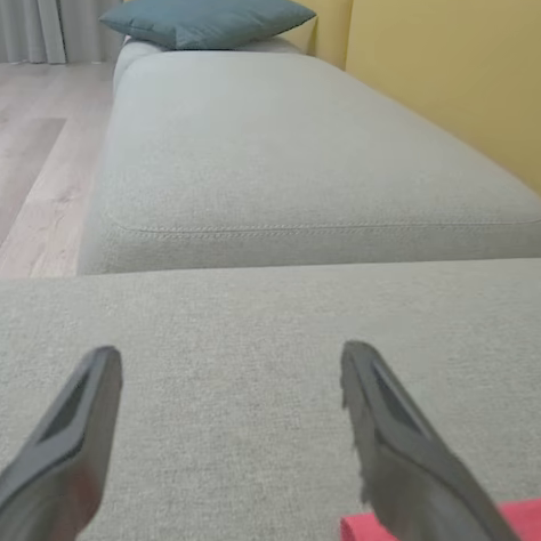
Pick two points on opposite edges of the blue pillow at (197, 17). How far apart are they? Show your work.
Real span ≈ 64.8 cm
Endpoints: (102, 17), (312, 17)
Span in the image = 312 − 102 = 210 px
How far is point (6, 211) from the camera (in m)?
1.46
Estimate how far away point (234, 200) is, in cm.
60.9
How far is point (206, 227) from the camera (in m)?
0.58
